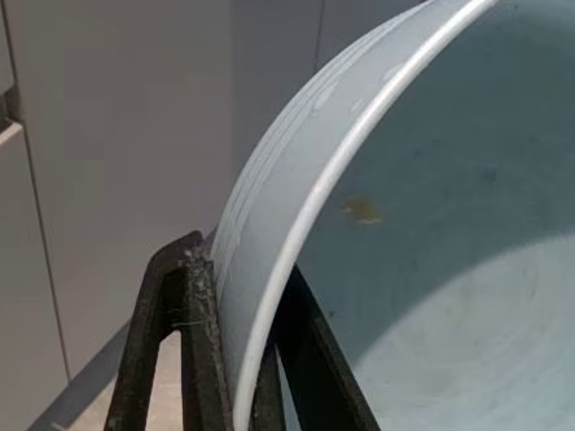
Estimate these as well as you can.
Camera distance of pixel x=8, y=47?
(1) 54 centimeters (2) 100 centimeters
Answer: 1
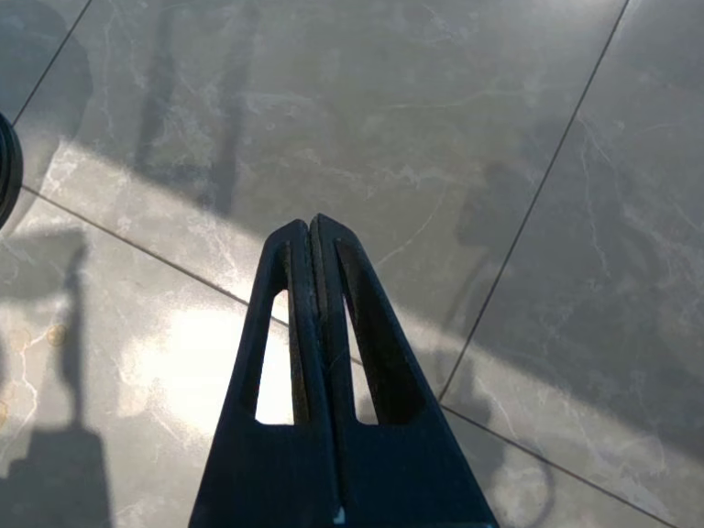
Camera distance of pixel x=489, y=189?
(1) 68 centimeters (2) 43 centimeters (3) 27 centimeters (4) 108 centimeters
Answer: 1
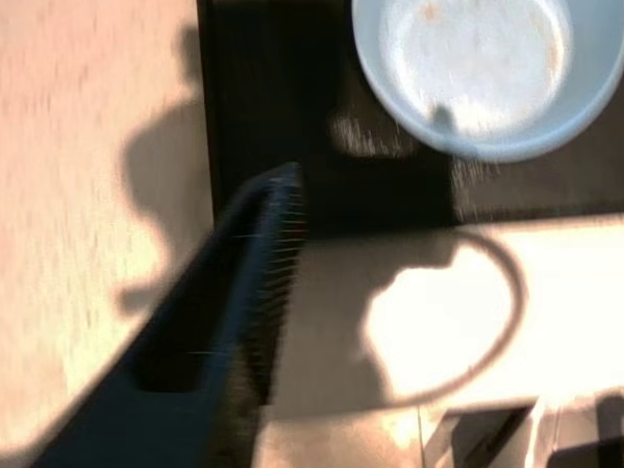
Camera distance of pixel x=122, y=232?
(1) 35 centimeters (2) 7 centimeters (3) 3 centimeters (4) 16 centimeters
Answer: 1
